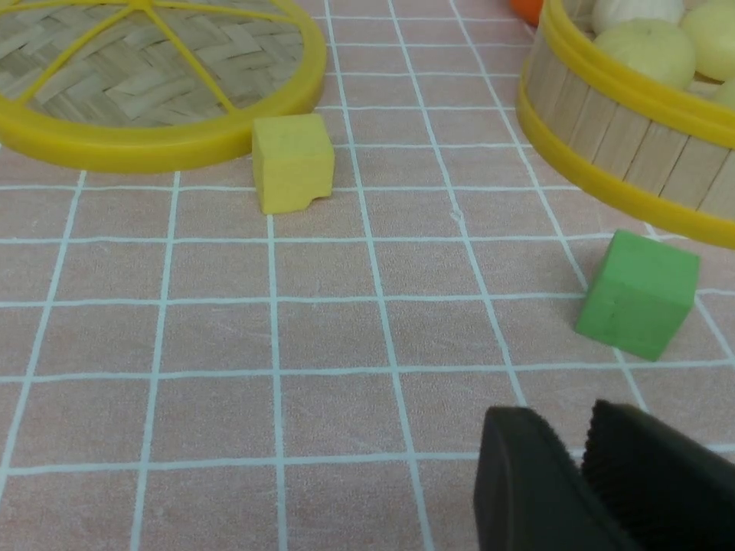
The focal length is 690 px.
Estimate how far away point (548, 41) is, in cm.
39.8
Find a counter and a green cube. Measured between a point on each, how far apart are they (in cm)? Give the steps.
Counter: pixel (184, 306), depth ≈ 31.1 cm
Green cube: pixel (639, 295), depth ≈ 29.4 cm
Offset across the image ≈ 19.6 cm
Depth offset = 31.1 - 29.4 = 1.7 cm
Total distance = sqrt(offset across the image^2 + depth offset^2) = sqrt(19.6^2 + 1.7^2) = 19.7 cm
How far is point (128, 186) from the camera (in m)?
0.37
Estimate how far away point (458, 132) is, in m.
0.43
